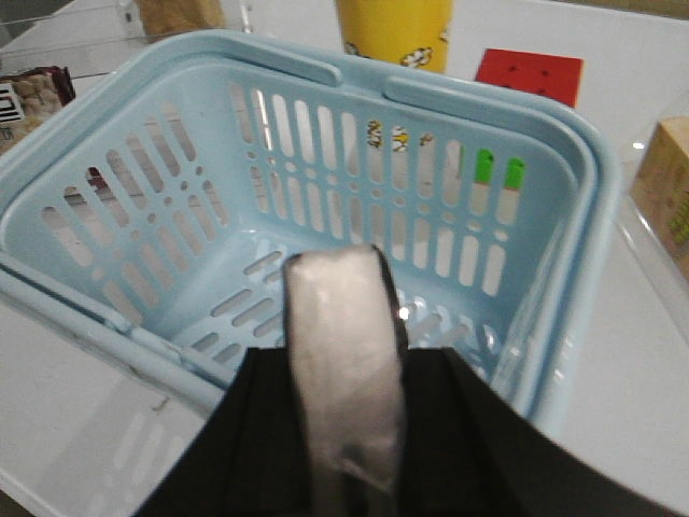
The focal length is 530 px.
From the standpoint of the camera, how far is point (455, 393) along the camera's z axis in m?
0.098

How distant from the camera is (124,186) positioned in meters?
0.377

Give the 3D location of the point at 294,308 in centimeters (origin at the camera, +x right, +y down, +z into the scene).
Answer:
(-0.9, 1.2, 10.2)

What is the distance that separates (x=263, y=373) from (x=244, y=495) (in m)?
0.032

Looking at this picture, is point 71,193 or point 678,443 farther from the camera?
point 71,193

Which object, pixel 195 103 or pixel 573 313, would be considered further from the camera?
pixel 195 103

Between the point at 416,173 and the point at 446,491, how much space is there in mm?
299

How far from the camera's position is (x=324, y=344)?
0.099 metres

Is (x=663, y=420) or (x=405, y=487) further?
(x=663, y=420)

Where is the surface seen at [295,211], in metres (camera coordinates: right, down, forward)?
(-0.040, -0.030, 0.467)

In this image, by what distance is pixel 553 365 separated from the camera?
20.0 cm

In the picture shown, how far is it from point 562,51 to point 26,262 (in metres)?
0.621

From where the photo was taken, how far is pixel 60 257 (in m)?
0.333

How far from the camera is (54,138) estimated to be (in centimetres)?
31.7

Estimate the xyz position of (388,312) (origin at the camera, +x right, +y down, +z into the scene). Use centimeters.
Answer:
(0.9, 1.3, 10.3)

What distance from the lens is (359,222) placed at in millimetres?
435

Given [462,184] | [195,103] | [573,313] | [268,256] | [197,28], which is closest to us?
[573,313]

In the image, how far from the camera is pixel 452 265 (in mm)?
402

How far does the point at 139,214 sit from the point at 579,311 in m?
0.300

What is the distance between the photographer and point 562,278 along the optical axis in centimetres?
22.6

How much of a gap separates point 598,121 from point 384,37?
0.267 metres

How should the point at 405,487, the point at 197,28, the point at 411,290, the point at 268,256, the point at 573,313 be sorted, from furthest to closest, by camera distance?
the point at 197,28, the point at 268,256, the point at 411,290, the point at 573,313, the point at 405,487

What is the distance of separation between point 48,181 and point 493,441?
315 millimetres
